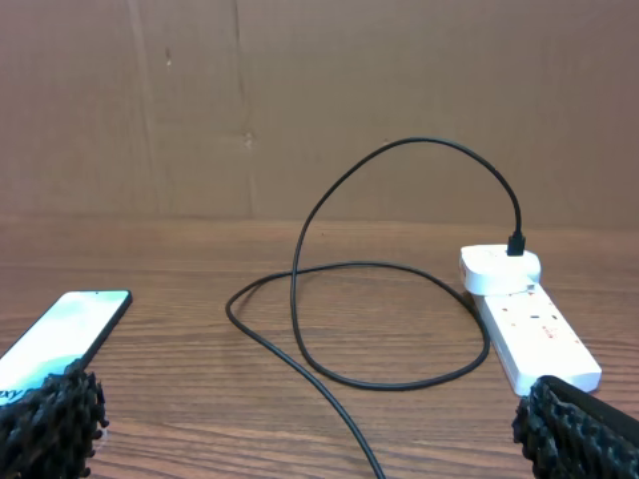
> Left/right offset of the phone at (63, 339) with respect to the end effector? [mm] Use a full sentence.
Lining my fingers up with the phone at (63, 339) takes a sideways move of 234 mm left.
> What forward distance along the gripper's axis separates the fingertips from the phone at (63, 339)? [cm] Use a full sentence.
Projected onto the approach axis, the distance from the fingertips to the phone at (63, 339) comes to 24.0 cm.
